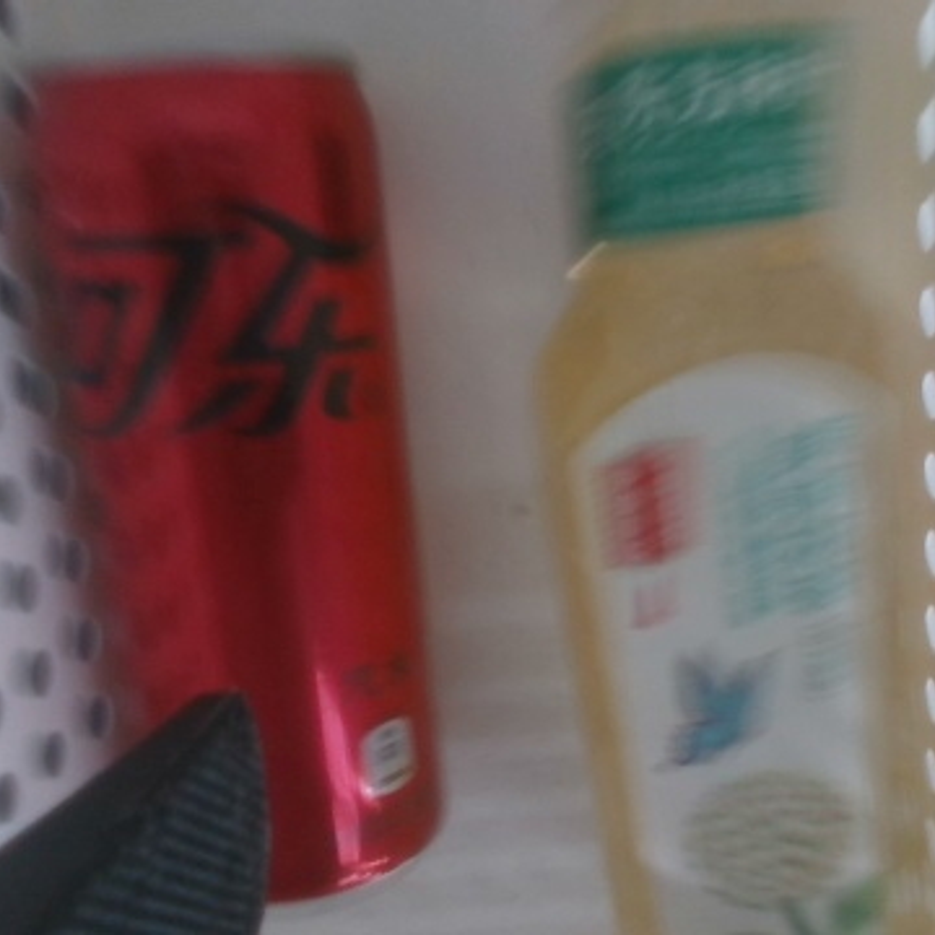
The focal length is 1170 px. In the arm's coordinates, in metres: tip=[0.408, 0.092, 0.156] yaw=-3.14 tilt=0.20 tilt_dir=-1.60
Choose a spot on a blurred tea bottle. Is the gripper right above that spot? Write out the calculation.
Blurred tea bottle: pixel (733, 497)
Spot straight below the gripper: (615, 575)
Gap right in the picture: about 0.019 m
Gap up in the picture: about 0.013 m
Picture right, in the arm's axes = (cos(yaw), sin(yaw)) = (cos(-3.14), sin(-3.14)) = (-1.000, -0.002)
Picture up, in the arm's axes = (-sin(yaw), cos(yaw)) = (0.002, -1.000)
Move = gap right * picture right + gap up * picture up = 0.019 * (-1.000, -0.002) + 0.013 * (0.002, -1.000) = (-0.019, -0.013) m
New position = tip + move = (0.408, 0.092) + (-0.019, -0.013) = (0.389, 0.079) m
Distance to move = sqrt((-0.019)^2 + (-0.013)^2) = 0.023 m
Lined up (within 0.02 m)? 0.023 >= 0.02, so no
